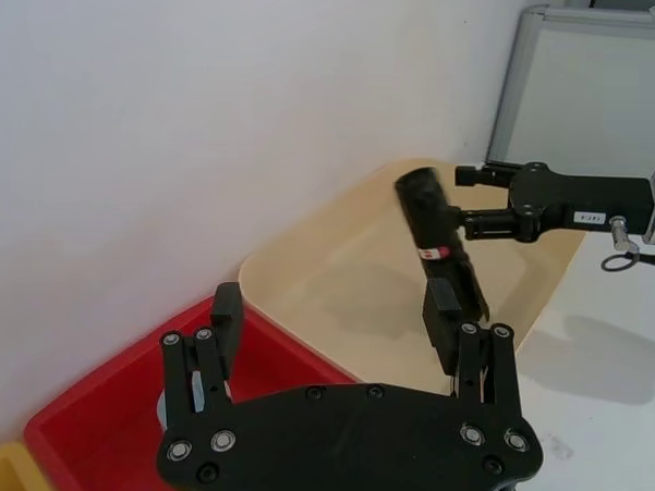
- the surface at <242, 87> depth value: 36.8 centimetres
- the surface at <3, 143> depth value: 23.2 centimetres
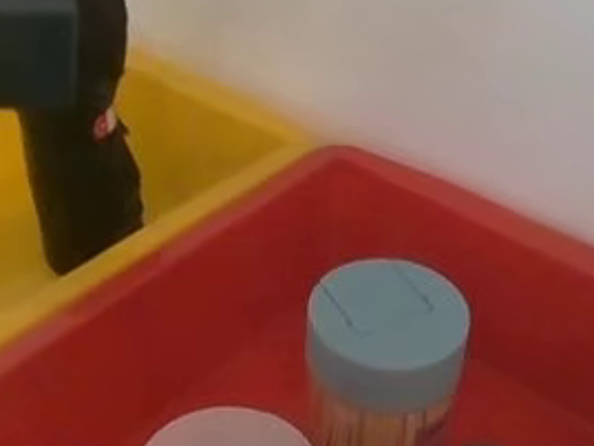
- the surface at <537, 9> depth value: 31.2 centimetres
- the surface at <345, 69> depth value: 37.8 centimetres
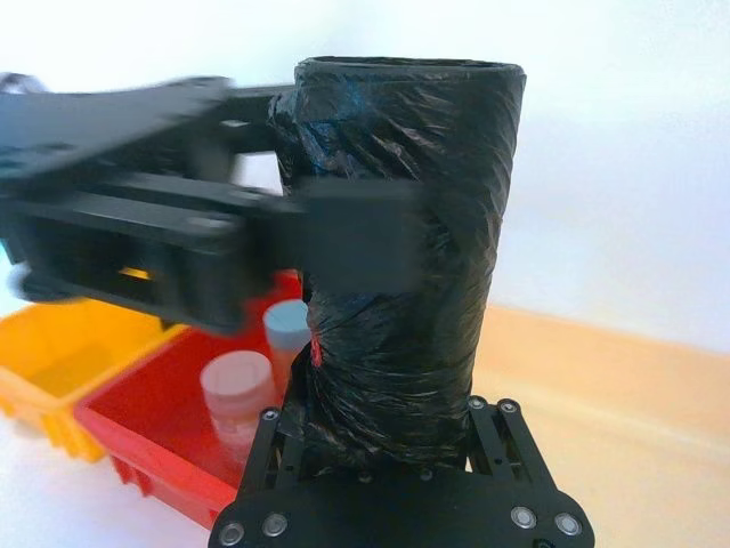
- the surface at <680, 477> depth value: 34.3 centimetres
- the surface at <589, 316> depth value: 41.5 centimetres
